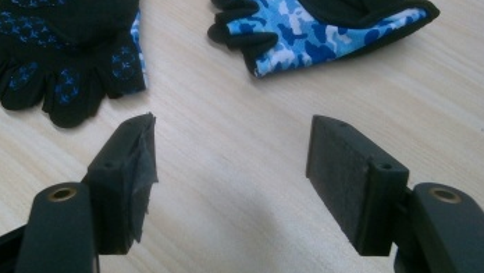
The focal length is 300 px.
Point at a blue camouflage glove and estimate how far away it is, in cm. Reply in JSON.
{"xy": [320, 11], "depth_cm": 17.2}
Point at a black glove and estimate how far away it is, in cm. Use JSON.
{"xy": [59, 25], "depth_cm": 16.7}
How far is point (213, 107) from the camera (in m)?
0.158
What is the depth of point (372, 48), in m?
0.162
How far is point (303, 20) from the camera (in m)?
0.169
